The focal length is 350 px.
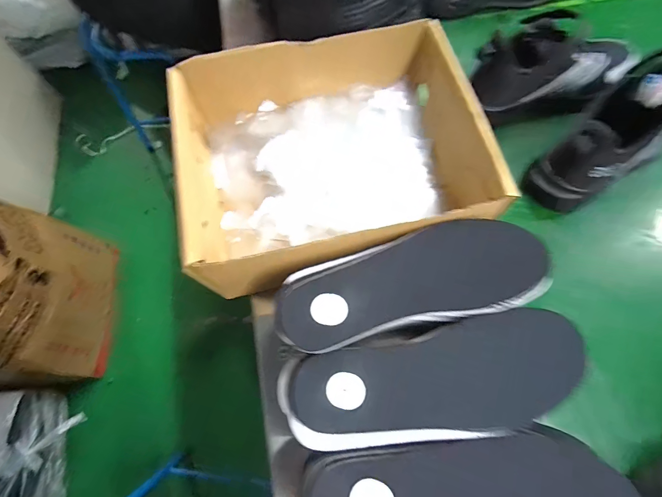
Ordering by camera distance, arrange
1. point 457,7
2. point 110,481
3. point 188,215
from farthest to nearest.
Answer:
point 110,481 > point 457,7 > point 188,215

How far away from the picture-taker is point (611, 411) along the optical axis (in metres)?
0.31

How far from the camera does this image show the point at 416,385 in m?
0.25

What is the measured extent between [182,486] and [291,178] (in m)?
0.88

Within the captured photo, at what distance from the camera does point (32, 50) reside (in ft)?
4.01

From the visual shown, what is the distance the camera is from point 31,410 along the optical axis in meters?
0.79

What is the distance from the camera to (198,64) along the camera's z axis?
331mm

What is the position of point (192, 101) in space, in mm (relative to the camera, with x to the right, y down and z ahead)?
(-140, -149, 351)

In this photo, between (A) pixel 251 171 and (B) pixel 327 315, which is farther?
(A) pixel 251 171

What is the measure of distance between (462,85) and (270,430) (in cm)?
35.2

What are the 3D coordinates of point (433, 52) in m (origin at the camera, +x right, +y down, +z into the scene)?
(0.102, -0.197, 0.348)

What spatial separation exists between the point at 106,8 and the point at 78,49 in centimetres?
67.0

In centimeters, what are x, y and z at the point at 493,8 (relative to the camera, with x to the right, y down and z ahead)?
(24.6, -36.2, 52.3)

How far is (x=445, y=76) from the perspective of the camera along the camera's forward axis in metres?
0.33

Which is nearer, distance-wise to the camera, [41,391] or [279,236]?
[279,236]

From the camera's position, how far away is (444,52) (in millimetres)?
332

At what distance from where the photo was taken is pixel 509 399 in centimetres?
23.6

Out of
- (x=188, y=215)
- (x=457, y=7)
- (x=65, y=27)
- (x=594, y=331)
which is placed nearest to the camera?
(x=188, y=215)

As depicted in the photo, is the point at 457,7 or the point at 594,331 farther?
the point at 457,7

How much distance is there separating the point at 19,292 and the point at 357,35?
80.2 centimetres

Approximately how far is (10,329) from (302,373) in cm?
78.2

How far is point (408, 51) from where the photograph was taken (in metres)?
0.38

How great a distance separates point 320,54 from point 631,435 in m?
0.46
